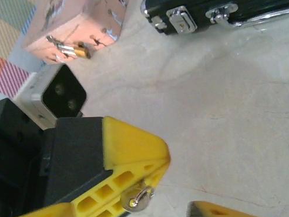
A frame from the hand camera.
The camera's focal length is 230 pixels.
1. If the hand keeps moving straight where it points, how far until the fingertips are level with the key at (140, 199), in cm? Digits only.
3.0
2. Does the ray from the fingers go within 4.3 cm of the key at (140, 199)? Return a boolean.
True
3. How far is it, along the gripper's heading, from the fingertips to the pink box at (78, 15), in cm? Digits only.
36.5
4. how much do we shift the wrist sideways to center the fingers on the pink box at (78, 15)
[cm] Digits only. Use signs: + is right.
-8.8
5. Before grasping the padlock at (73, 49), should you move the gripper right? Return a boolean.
False
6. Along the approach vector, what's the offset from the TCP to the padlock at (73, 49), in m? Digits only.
0.428
